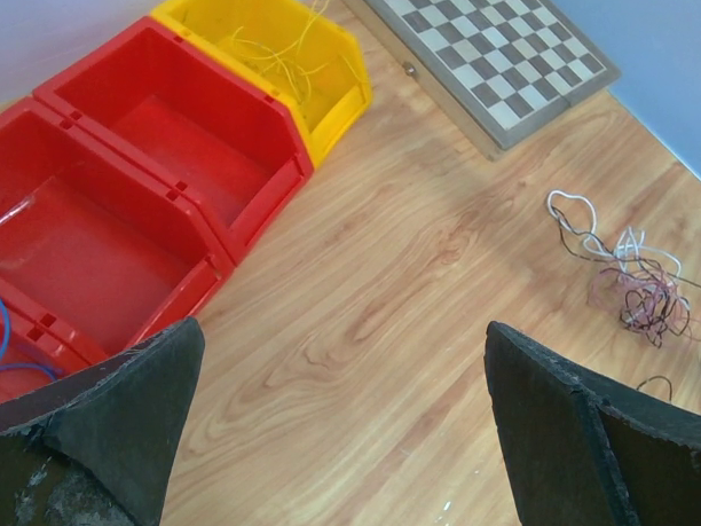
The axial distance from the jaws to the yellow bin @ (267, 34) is 0.418 m.
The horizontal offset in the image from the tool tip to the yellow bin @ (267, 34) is 0.079 m to the left.
